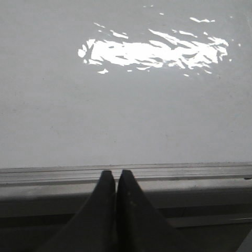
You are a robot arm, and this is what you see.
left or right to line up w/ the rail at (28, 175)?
left
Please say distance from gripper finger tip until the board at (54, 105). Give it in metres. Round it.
0.08
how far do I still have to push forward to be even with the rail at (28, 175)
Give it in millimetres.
44
